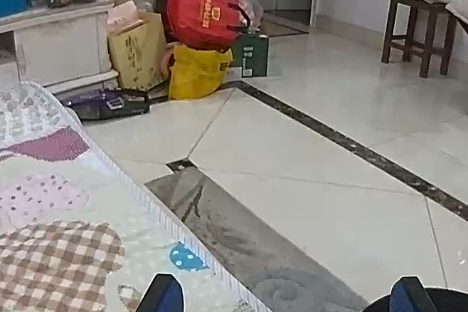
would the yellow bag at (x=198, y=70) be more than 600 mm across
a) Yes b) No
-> b
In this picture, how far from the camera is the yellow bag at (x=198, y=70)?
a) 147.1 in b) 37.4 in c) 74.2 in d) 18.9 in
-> c
